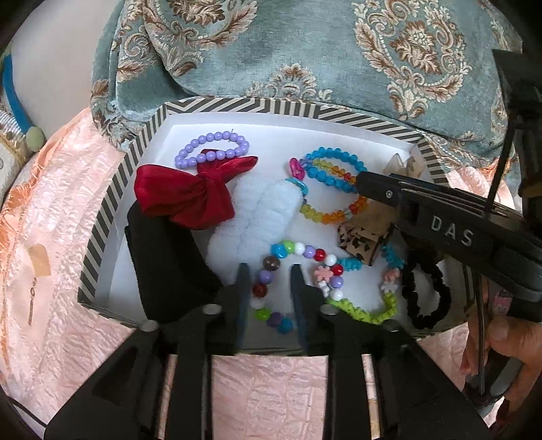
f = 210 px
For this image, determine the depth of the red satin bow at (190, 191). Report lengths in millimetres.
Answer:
Somewhere near 139 mm.
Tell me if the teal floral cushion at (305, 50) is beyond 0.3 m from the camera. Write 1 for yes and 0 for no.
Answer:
0
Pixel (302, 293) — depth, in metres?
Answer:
0.094 m.
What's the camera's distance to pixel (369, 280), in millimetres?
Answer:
148 mm.
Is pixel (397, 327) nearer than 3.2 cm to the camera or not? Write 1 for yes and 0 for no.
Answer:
0
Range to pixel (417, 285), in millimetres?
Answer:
Approximately 144 mm.
